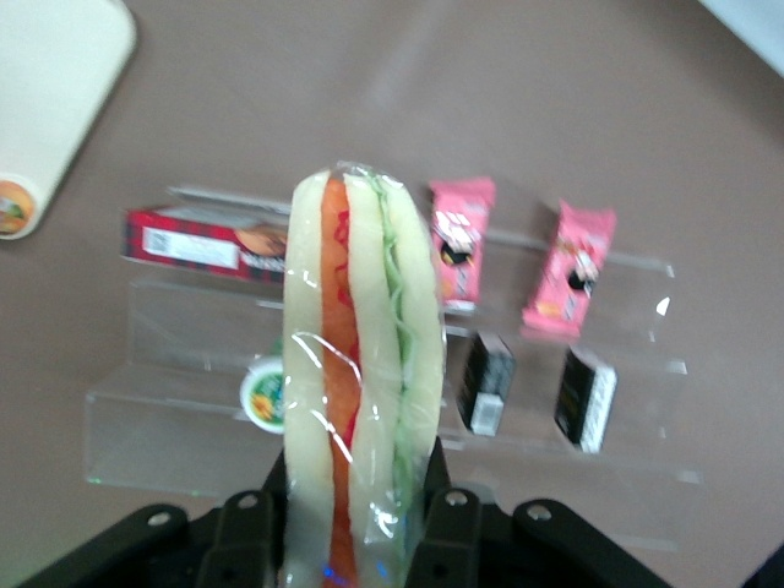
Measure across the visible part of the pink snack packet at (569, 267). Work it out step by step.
Real size ≈ 12.2 cm
Endpoints: (547, 331), (589, 211)
Apparent size = √((589 − 547)² + (331 − 211)²) = 127 px
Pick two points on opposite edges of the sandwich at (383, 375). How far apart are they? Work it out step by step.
Real size ≈ 4.7 cm
Endpoints: (284, 375), (442, 376)
Apparent size = √((442 − 284)² + (376 − 375)²) = 158 px
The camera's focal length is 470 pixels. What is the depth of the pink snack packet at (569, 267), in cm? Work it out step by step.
Depth = focal length × real size ÷ apparent size = 470 × 12.2 ÷ 127 = 45.1 cm
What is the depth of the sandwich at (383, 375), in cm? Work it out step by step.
Depth = focal length × real size ÷ apparent size = 470 × 4.7 ÷ 158 = 14.0 cm
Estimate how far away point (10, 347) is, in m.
0.51
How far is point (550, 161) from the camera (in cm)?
49.0
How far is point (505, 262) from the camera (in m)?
0.51
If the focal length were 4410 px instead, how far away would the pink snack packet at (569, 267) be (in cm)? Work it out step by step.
Depth = focal length × real size ÷ apparent size = 4410 × 12.2 ÷ 127 = 423.6 cm
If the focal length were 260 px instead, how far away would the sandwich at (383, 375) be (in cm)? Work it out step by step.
Depth = focal length × real size ÷ apparent size = 260 × 4.7 ÷ 158 = 7.7 cm
